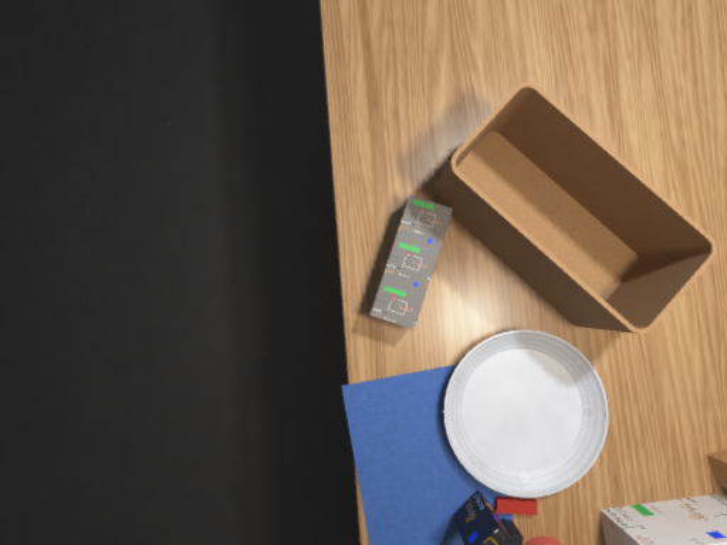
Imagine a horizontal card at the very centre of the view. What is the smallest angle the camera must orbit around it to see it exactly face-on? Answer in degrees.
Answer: 4°
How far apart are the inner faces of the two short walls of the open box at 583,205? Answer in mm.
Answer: 341 millimeters
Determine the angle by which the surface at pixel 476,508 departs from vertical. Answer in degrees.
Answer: 0°
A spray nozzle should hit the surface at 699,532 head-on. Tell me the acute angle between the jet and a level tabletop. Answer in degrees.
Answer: 0°
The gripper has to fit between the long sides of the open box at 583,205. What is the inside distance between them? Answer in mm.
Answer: 158 millimeters
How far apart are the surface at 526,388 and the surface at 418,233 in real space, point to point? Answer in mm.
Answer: 319 millimeters
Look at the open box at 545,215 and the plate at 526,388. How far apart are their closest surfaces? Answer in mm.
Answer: 35 millimeters
